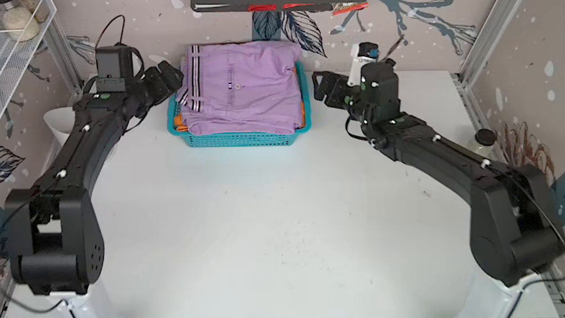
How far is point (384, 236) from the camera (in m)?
0.923
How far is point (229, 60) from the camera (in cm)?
107.0
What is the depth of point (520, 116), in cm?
104.7
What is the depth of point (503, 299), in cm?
54.6
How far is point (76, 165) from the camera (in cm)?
53.6
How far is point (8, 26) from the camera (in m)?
0.847
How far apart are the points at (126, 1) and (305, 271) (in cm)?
80.6
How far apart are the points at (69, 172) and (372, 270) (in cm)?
67.3
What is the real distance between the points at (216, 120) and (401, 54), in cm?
63.3
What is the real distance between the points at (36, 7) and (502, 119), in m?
1.193
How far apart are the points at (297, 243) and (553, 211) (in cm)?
51.2
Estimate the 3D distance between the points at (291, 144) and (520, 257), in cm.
61.8
